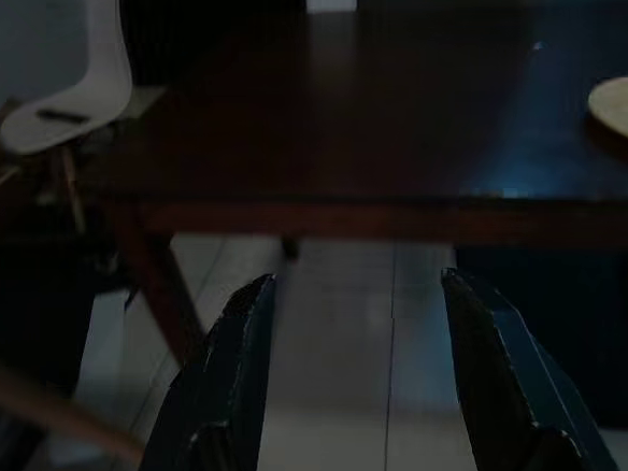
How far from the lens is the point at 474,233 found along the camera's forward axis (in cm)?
41.9

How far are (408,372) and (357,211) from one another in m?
0.630

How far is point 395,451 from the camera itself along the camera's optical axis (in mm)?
827

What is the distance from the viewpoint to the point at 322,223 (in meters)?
0.440

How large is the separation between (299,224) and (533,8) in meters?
0.765

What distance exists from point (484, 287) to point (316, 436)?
0.851 m

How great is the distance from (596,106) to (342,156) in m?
0.284

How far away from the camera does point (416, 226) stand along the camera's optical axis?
425 mm

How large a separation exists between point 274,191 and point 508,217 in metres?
0.221

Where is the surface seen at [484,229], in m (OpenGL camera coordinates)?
(0.162, 0.006, -0.413)

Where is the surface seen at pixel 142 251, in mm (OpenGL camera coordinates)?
(-197, -18, -508)

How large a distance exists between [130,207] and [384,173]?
266 millimetres

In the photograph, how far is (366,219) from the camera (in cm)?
42.9

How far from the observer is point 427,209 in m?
0.408

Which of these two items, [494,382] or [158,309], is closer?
[494,382]

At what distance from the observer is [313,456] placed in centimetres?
82.8

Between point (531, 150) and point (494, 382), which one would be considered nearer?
point (494, 382)

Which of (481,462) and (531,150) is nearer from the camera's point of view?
(481,462)

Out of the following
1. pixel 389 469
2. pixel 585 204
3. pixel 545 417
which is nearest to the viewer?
pixel 545 417

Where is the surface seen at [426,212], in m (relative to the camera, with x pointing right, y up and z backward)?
(0.106, 0.022, -0.411)

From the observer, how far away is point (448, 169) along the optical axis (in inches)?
16.85

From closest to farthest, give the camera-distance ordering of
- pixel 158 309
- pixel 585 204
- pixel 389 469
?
1. pixel 585 204
2. pixel 158 309
3. pixel 389 469

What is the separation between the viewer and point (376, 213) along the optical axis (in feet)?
1.382
